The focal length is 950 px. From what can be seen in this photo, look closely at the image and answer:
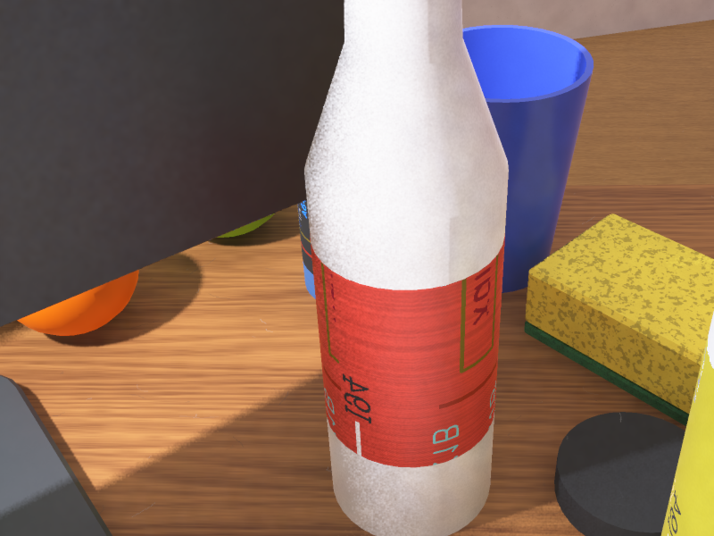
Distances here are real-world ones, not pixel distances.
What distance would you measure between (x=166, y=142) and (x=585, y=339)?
194mm

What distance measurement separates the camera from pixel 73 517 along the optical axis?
344 mm

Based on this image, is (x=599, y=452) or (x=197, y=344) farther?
(x=197, y=344)

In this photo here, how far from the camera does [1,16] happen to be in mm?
260

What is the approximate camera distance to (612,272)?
401 millimetres

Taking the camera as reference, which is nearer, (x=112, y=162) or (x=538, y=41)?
(x=112, y=162)

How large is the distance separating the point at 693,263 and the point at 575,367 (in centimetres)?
6.6

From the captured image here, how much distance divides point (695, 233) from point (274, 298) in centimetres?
21.4

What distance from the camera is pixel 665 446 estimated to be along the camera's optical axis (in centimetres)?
35.3

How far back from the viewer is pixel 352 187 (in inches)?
10.19

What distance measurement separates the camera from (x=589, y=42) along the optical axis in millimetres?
2813

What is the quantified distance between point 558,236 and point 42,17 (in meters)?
0.29

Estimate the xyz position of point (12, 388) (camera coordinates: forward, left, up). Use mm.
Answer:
(399, 144, -50)

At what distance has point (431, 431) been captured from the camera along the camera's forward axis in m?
0.31

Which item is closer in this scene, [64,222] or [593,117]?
[64,222]

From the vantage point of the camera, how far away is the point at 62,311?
0.41m

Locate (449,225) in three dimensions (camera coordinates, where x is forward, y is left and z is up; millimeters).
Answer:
(260, -25, 12)
